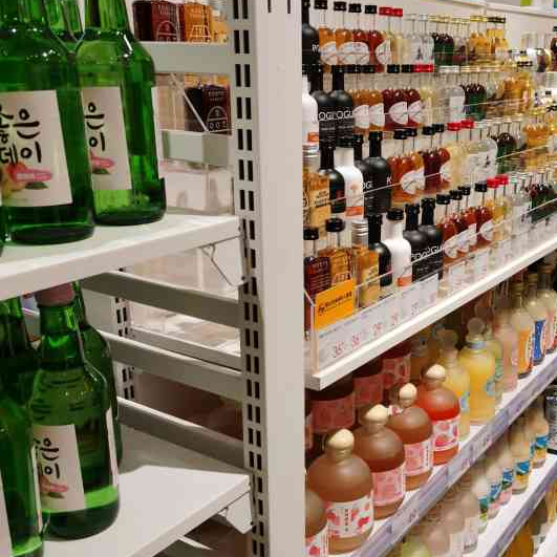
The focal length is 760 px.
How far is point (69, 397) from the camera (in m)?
0.602
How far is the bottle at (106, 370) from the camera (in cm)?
72.8
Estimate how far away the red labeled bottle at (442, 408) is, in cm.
115.3
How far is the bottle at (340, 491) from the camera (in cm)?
96.8
